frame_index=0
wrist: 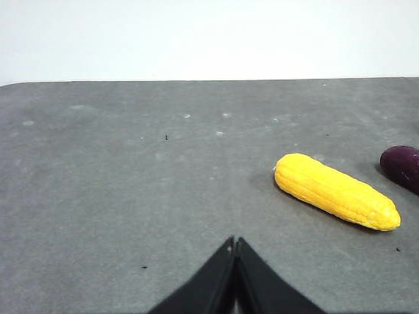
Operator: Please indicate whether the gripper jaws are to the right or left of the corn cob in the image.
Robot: left
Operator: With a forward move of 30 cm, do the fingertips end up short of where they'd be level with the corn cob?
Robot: no
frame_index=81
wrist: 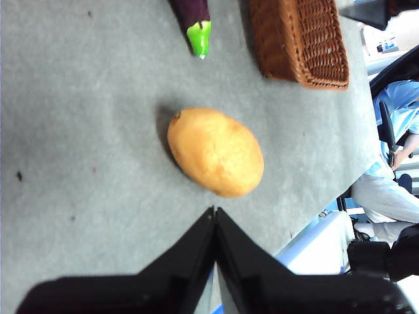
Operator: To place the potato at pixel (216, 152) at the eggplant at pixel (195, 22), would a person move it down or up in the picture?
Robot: up
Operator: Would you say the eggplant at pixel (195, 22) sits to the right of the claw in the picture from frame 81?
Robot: no
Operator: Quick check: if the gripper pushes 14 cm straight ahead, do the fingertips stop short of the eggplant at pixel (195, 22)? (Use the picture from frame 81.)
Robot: yes
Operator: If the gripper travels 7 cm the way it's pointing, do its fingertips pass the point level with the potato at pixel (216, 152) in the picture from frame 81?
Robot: no
